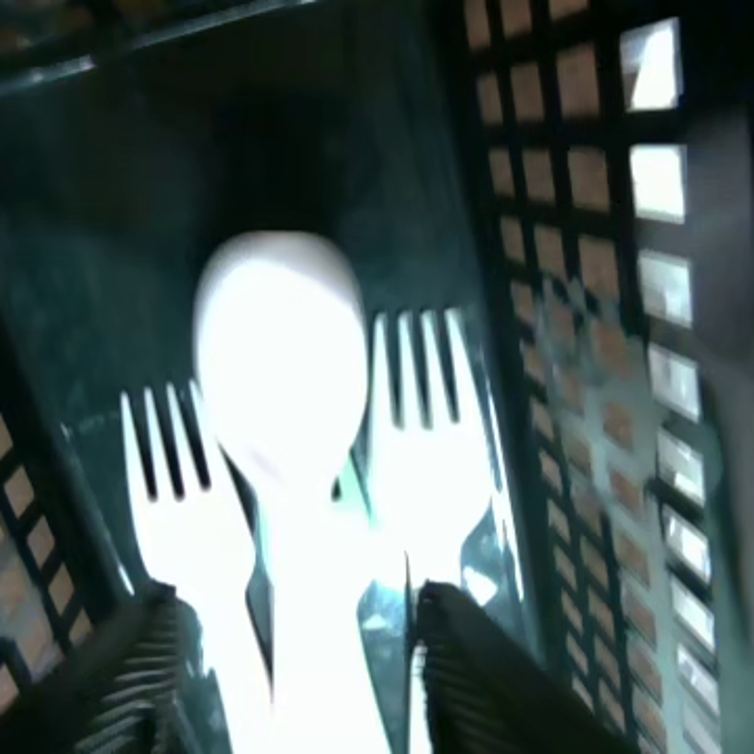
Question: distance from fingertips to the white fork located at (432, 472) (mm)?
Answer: 68

